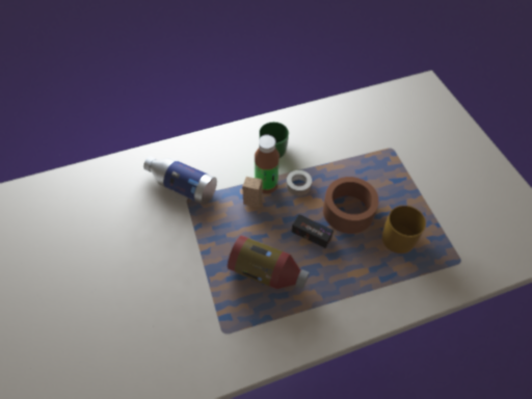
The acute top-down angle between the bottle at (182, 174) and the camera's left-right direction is 28 deg.
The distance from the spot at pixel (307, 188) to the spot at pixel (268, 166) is 10.4 centimeters.
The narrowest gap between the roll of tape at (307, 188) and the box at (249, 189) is 5.5 centimeters.
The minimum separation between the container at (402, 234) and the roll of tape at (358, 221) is 2.5 centimeters.
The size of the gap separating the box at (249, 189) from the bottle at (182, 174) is 5.9 centimeters.
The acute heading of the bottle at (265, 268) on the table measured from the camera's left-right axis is 24 deg.
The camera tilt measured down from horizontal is 55 deg.
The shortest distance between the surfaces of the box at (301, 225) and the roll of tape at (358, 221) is 1.9 centimeters.
